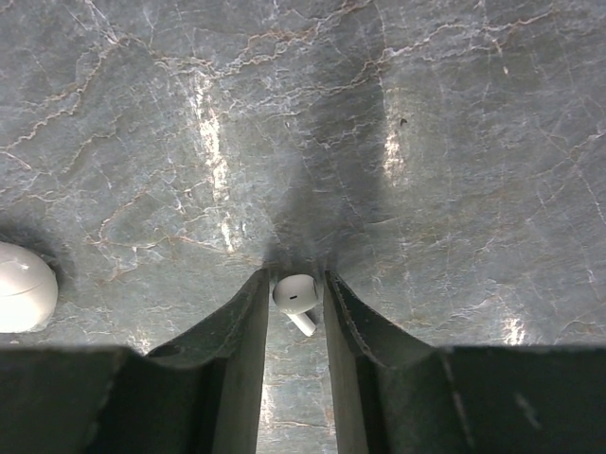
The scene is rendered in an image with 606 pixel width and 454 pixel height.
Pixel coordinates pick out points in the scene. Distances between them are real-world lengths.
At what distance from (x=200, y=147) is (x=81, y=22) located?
5.2 cm

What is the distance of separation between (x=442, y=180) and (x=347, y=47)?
0.055 meters

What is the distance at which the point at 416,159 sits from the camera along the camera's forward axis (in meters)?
0.127

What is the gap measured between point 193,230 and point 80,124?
55mm

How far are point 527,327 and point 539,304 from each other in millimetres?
12

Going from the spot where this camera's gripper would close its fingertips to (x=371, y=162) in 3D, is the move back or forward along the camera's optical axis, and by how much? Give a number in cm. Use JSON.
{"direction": "back", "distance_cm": 2.0}

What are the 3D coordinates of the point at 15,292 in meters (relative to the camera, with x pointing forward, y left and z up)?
(0.140, 0.109, -0.025)

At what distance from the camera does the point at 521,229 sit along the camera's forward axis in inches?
5.33

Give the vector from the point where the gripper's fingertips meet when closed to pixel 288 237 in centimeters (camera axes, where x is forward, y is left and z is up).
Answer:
(-0.4, 0.3, 1.7)

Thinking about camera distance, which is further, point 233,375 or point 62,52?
point 62,52

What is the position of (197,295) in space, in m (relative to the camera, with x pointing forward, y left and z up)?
(0.161, 0.045, -0.030)

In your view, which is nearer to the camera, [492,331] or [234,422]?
[234,422]

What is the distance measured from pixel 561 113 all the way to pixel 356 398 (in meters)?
0.112

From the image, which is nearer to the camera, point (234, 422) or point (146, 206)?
point (234, 422)

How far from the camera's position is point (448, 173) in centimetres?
12.8

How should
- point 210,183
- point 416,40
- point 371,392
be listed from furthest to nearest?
point 210,183 → point 416,40 → point 371,392

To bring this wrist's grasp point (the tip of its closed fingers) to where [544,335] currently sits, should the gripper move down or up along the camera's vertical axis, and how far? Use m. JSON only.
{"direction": "down", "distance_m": 0.025}

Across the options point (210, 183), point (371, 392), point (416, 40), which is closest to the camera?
point (371, 392)

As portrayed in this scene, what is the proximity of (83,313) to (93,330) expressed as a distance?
10mm

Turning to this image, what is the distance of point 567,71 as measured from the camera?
11.1 cm

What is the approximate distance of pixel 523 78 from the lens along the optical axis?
11.3 centimetres

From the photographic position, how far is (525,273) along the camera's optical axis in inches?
5.64

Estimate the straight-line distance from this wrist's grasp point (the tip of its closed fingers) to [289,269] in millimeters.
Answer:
5

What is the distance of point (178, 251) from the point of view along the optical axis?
0.152m

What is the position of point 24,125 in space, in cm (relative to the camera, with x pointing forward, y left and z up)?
(13.3, 10.1, 3.7)

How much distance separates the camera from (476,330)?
0.516 feet

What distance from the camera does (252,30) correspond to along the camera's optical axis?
11.4 cm
